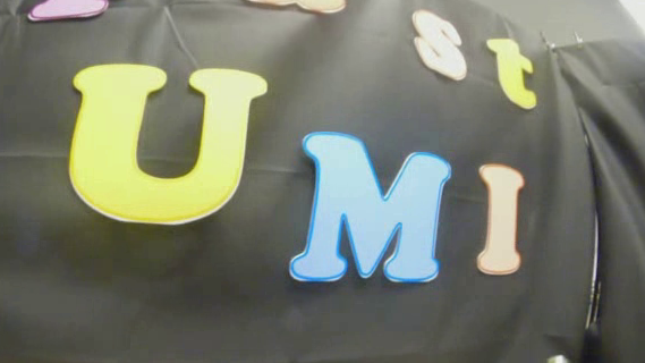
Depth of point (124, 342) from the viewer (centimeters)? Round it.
About 49 centimeters.
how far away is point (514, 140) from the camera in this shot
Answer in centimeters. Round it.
It's about 94 centimeters away.
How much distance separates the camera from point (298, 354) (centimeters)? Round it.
That's 62 centimeters.
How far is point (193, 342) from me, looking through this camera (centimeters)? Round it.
I'd estimate 54 centimeters.
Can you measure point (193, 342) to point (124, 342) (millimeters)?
Close to 126 millimeters.
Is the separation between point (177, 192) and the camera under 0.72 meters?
yes
